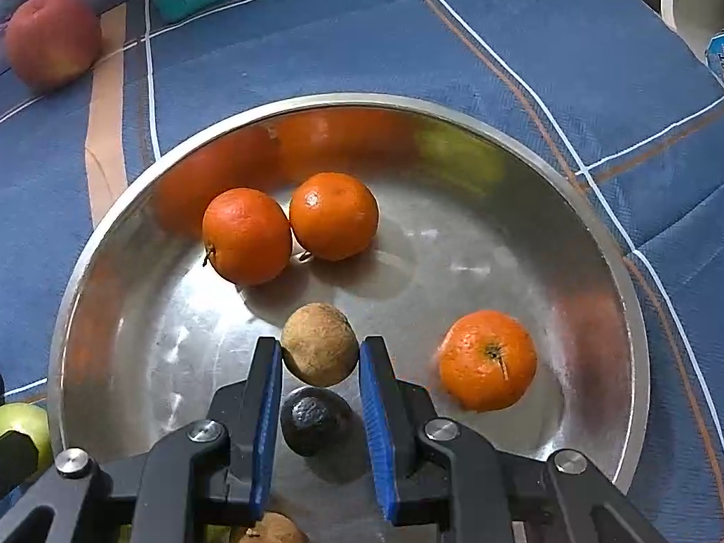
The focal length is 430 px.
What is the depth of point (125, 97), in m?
0.25
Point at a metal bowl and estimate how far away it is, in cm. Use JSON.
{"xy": [478, 224], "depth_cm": 17.9}
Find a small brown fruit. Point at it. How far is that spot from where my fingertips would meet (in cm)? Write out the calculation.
Where the fingertips would meet: pixel (318, 357), depth: about 12.9 cm
Small brown fruit: pixel (318, 341), depth: about 11.9 cm
Forward = object depth - fingertip depth = 11.9 - 12.9 = -1.0 cm
Right of the fingertips: about 0.0 cm
Down from the fingertips: about -0.8 cm
Straight-line distance = sqrt(forward^2 + right^2 + down^2) = sqrt((-1.0)^2 + 0.0^2 + (-0.8)^2) = 1.3 cm
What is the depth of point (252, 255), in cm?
16.3
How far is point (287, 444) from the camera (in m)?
0.15
